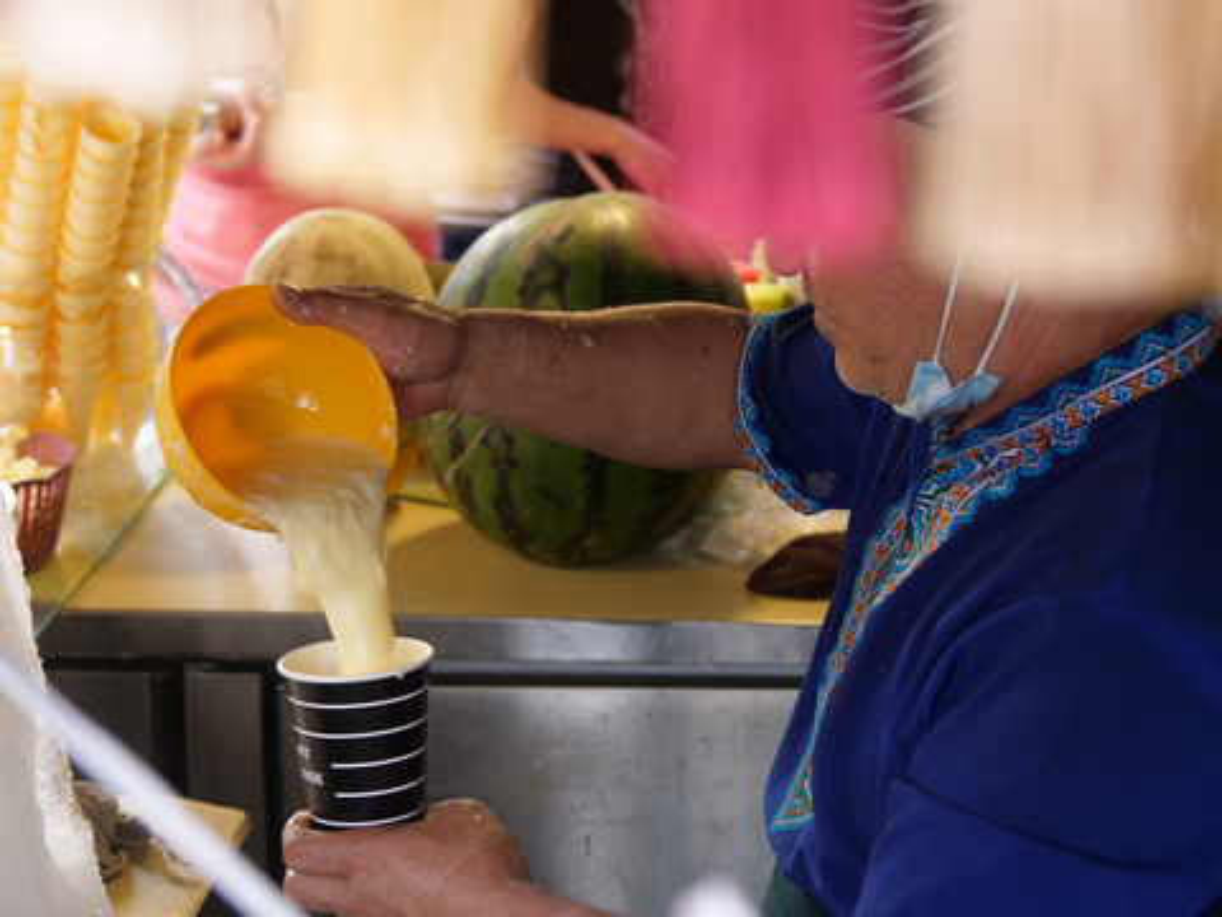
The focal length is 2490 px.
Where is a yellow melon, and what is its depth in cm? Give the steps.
Position in the image: (347, 263)
Endpoints: (311, 210), (421, 459)
Span in pixels = √((421 - 311)² + (459 - 210)²) = 272 px
Physical span ≈ 20.4 cm
Depth = focal length · physical span / span in pixels = 2490 · 20.4 / 272 = 186.8 cm
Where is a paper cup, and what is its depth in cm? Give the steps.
Position in the image: (360, 734)
Endpoints: (332, 643), (372, 824)
Span in pixels = √((372 - 332)² + (824 - 643)²) = 185 px
Physical span ≈ 9.3 cm
Depth = focal length · physical span / span in pixels = 2490 · 9.3 / 185 = 125.2 cm
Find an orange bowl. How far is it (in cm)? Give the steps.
Position in the image: (260, 396)
Endpoints: (156, 419), (383, 373)
Span in pixels = √((383 - 156)² + (419 - 373)²) = 232 px
Physical span ≈ 13.3 cm
Depth = focal length · physical span / span in pixels = 2490 · 13.3 / 232 = 142.7 cm
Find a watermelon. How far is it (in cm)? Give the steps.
Position in the image: (540, 467)
Endpoints: (540, 561), (607, 192)
Span in pixels = √((607 - 540)² + (561 - 192)²) = 375 px
Physical span ≈ 27.3 cm
Depth = focal length · physical span / span in pixels = 2490 · 27.3 / 375 = 181.3 cm
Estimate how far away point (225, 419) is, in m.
1.430
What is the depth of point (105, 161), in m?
1.667
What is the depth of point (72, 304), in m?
1.740
